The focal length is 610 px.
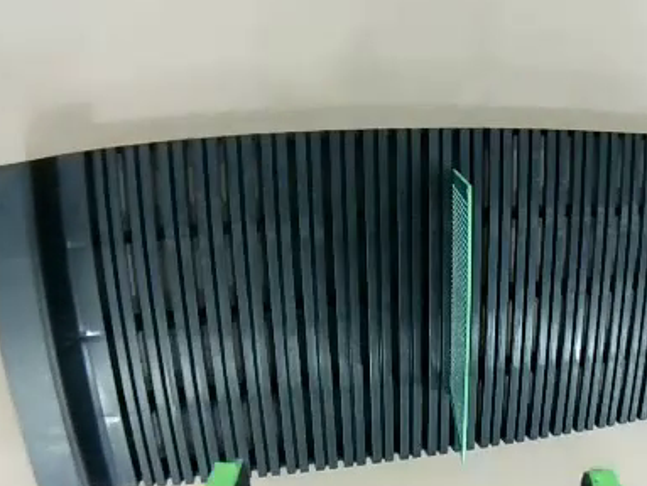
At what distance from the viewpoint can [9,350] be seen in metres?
0.256

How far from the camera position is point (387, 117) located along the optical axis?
0.304 metres

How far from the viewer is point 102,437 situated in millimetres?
288

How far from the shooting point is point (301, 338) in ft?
0.982

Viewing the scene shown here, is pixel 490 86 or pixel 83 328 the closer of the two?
pixel 83 328

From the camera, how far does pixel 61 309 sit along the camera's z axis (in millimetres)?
268

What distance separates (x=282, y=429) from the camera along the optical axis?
302 millimetres

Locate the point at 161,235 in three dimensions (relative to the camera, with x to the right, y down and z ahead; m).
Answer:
(-0.077, -0.005, 0.282)

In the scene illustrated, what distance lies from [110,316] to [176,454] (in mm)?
81

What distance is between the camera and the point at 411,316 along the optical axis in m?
0.303

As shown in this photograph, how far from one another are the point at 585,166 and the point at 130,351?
0.251 metres

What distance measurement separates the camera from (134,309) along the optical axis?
286 mm

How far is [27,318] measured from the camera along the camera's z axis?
255mm

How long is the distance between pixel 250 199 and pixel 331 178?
0.039 m

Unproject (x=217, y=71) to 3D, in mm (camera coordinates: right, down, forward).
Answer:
(-54, -85, 290)

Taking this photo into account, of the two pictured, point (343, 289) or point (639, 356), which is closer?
point (343, 289)

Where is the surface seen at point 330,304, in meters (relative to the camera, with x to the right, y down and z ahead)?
(0.003, 0.030, 0.298)

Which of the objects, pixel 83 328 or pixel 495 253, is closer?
pixel 83 328

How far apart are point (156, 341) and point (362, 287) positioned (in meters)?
0.106

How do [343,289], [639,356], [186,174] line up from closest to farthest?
[186,174] → [343,289] → [639,356]

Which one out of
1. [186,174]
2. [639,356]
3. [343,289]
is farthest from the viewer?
[639,356]

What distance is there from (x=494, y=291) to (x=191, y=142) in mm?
168

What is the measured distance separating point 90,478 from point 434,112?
0.845 ft
